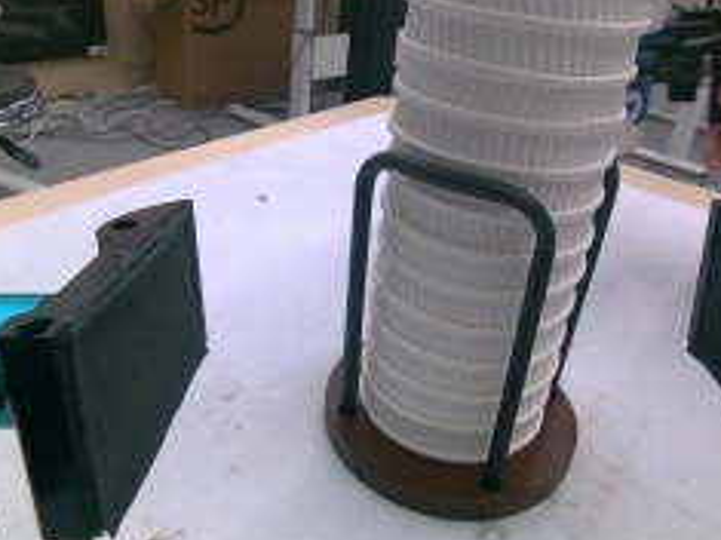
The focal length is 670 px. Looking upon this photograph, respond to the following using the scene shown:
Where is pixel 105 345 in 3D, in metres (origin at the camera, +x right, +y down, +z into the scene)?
(-0.027, 0.008, 0.072)

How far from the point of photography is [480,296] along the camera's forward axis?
0.718 feet

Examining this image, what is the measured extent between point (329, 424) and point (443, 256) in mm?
98

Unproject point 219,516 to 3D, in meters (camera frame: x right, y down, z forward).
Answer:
(-0.049, 0.087, 0.241)

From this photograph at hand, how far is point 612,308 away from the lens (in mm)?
389

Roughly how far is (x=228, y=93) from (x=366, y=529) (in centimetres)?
262.1

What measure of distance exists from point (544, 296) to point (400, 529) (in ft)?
0.333

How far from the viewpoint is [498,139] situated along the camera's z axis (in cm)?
19.4

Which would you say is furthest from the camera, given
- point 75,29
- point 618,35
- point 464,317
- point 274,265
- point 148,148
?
point 75,29

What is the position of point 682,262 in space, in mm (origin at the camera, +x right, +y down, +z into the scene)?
(224, -5, 452)

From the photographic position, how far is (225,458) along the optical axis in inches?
10.46

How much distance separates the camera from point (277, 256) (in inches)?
16.05

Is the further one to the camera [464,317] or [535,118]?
[464,317]

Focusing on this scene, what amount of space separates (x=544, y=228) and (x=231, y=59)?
2.620m

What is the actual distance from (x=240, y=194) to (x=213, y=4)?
226.5 centimetres

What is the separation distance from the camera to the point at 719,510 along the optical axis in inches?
10.34

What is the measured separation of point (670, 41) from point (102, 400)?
40.6 cm

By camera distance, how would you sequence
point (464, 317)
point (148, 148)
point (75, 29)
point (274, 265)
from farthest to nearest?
point (75, 29) → point (148, 148) → point (274, 265) → point (464, 317)

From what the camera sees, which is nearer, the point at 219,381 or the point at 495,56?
the point at 495,56

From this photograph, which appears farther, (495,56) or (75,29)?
(75,29)

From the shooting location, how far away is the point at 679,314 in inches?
15.33

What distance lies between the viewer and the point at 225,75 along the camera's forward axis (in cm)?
263.6

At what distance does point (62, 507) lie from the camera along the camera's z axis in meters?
0.072
